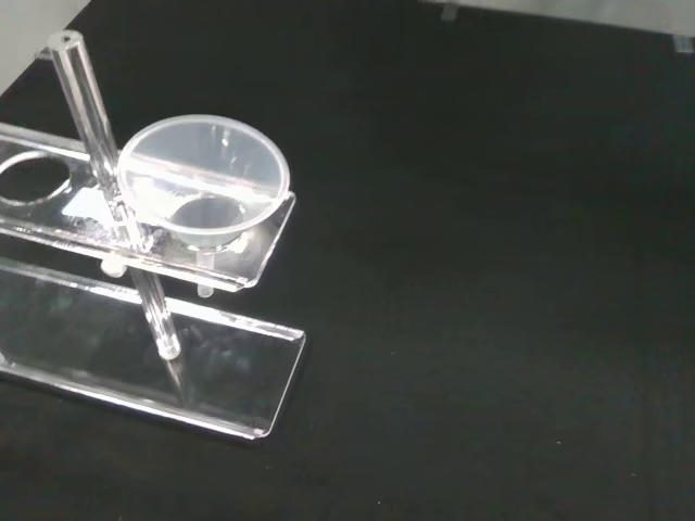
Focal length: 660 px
(1) Which one is closer up, the surface at (155, 486) or the surface at (617, 329)?
Solution: the surface at (155, 486)
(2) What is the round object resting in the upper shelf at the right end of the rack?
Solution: A translucent plastic funnel
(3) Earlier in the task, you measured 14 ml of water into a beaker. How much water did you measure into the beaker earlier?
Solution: 14 ml
(4) Calculate the distance from the funnel at (203, 194) to the surface at (415, 182).
Solution: 315 mm
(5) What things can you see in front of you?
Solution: I can see a clear plastic rack with a funnel in it, standing on a dark table.
(6) Which lies at a shorter distance from the camera: the surface at (415, 182) or the funnel at (203, 194)?
Solution: the funnel at (203, 194)
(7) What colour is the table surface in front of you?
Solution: Black
